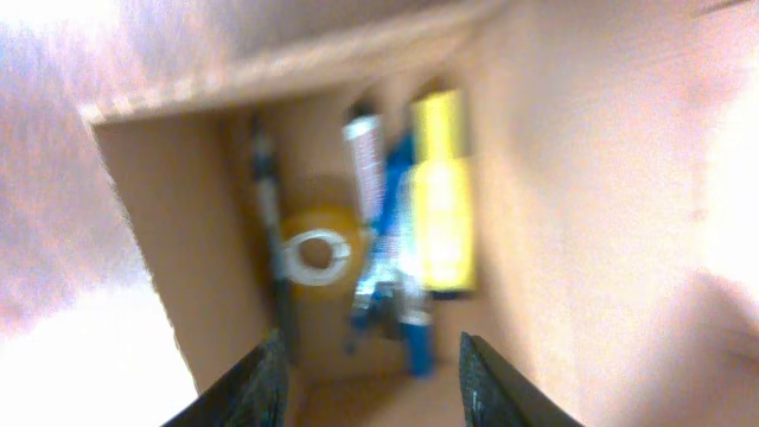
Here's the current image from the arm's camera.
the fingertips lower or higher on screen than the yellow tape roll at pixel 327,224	lower
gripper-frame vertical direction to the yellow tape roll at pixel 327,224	down
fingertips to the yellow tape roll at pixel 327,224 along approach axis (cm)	12.8
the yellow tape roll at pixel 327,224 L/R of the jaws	left
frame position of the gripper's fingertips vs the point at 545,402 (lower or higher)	higher
